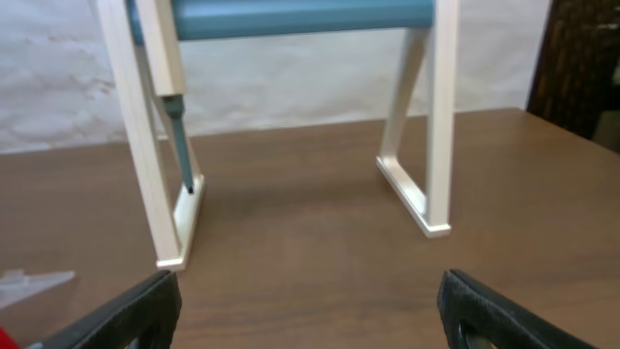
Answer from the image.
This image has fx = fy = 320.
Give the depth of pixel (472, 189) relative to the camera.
418 millimetres
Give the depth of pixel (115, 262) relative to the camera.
334 millimetres
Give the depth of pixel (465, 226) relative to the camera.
359 millimetres
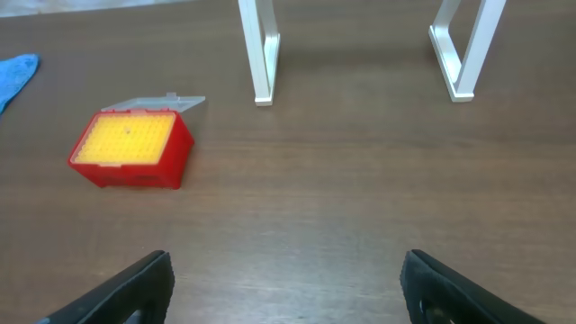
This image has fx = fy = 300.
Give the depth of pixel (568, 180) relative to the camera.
331 millimetres
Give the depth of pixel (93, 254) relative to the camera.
347 millimetres
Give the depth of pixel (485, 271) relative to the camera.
291 millimetres
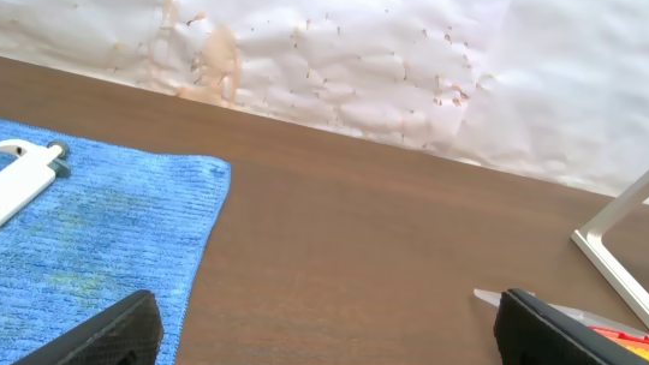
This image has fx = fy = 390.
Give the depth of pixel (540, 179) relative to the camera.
678 millimetres
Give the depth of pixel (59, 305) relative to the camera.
257 millimetres
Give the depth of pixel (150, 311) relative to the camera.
96 millimetres
